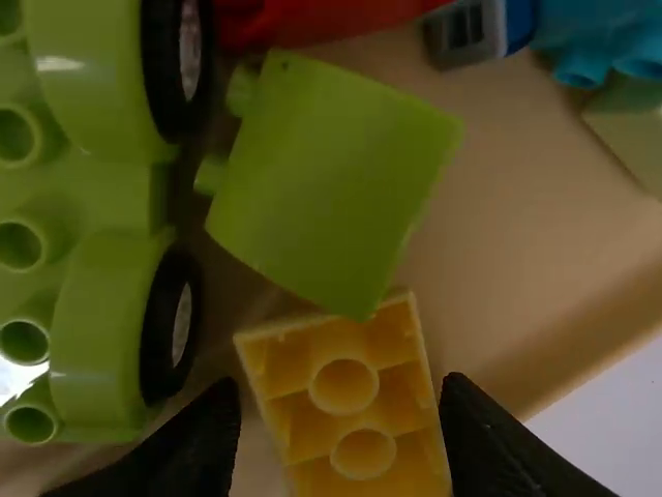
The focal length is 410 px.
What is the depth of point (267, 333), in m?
0.077
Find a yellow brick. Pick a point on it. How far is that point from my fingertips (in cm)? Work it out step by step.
Where the fingertips would meet: pixel (341, 399), depth ≈ 9.5 cm
Yellow brick: pixel (344, 385), depth ≈ 8.0 cm
Forward = object depth − fingertip depth = 8.0 − 9.5 = -1.5 cm
Right of the fingertips ≈ 0.1 cm
Down from the fingertips ≈ -0.8 cm
Total distance = √(forward² + right² + down²) = √((-1.5)² + 0.1² + (-0.8)²) = 1.7 cm
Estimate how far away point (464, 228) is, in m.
0.091
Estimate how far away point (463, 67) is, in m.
0.082
